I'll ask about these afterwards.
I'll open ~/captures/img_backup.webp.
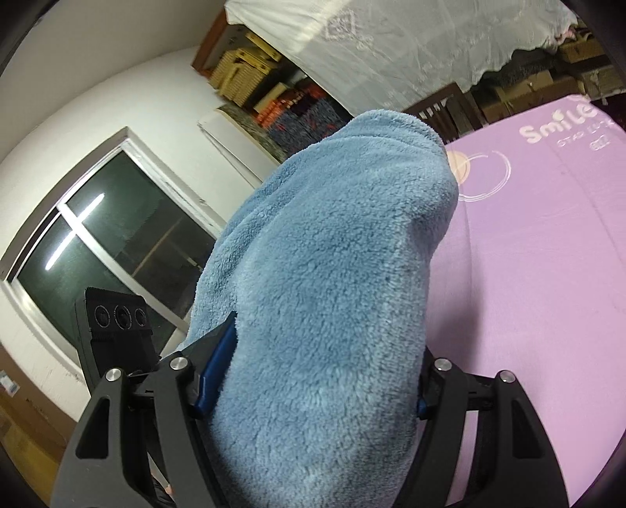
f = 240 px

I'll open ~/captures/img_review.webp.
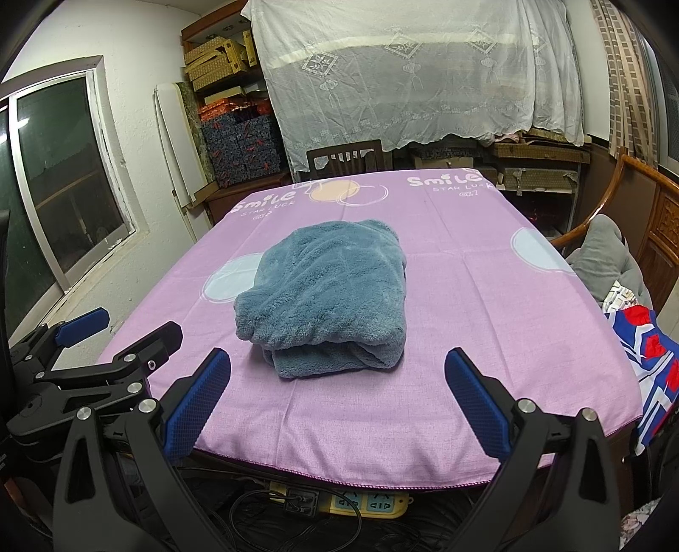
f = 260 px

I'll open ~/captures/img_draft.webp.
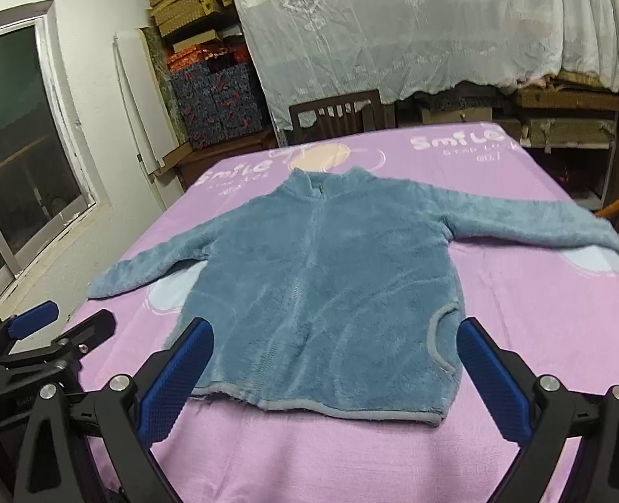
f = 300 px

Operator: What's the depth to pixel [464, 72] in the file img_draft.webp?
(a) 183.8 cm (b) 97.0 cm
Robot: b
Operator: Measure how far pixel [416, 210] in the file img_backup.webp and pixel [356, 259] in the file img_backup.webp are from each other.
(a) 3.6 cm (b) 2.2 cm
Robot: a
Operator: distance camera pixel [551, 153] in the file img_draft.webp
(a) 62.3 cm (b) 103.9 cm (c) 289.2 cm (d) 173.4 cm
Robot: b
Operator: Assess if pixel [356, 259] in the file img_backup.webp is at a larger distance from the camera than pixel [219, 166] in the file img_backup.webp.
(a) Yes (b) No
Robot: b
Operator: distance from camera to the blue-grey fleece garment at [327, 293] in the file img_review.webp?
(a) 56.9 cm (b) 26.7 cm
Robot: b
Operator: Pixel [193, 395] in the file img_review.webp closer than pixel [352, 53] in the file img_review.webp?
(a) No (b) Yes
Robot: b
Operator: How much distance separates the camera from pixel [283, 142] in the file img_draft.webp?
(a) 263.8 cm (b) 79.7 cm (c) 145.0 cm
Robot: c
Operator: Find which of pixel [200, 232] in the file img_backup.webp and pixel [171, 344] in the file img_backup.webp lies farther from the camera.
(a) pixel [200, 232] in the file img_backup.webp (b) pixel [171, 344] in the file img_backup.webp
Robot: a
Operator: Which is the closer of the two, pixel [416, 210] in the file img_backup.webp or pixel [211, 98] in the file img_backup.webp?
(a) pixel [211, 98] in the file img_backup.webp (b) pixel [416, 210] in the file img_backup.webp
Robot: b
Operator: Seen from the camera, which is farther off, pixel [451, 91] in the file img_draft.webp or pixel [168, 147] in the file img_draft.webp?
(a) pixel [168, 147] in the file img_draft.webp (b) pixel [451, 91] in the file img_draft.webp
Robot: a
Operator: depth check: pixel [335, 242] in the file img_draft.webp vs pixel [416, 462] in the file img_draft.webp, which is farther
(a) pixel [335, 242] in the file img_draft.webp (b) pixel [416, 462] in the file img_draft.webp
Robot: a
